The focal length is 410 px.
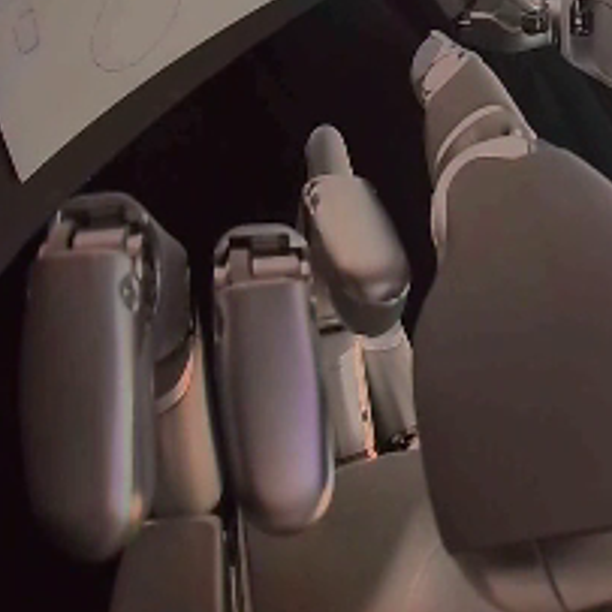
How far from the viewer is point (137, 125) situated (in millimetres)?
300

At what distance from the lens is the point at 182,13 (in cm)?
23.7

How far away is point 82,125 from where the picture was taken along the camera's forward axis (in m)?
0.237

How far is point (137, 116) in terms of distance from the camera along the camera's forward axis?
29.1cm

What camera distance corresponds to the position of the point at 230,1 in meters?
0.270

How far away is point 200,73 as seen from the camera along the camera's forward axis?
326mm
